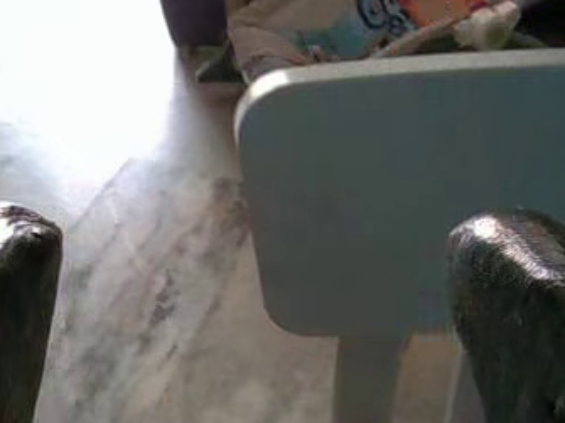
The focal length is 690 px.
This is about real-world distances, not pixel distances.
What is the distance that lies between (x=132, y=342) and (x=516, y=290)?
1.005 metres

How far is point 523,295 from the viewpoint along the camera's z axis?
0.082 m

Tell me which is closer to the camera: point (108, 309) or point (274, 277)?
point (274, 277)

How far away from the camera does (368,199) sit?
428 millimetres

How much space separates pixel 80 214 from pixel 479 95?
0.973 meters

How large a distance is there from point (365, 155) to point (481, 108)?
0.070m

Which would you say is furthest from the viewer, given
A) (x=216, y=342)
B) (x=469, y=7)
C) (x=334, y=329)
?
(x=469, y=7)

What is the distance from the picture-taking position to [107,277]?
3.713 ft

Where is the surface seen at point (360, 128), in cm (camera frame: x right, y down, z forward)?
(4.4, -4.7, 40.4)

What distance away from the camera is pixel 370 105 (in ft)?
1.304

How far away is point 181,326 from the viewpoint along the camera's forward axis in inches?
41.92

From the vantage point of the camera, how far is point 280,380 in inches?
39.42

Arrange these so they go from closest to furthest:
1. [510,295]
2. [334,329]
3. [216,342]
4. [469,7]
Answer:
1. [510,295]
2. [334,329]
3. [216,342]
4. [469,7]

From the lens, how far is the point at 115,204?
1265 millimetres

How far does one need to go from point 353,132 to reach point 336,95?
0.083ft

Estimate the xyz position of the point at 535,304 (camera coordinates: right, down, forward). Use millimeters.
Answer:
(28, 10, 79)

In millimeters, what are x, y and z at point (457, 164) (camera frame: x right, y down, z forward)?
(103, -28, 420)

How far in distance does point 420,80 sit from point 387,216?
0.088 m

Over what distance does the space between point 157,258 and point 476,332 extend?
109.8 centimetres

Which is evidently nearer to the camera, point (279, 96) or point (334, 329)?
point (279, 96)

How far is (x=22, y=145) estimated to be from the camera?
54.62 inches

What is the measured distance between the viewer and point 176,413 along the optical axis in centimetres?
95.3
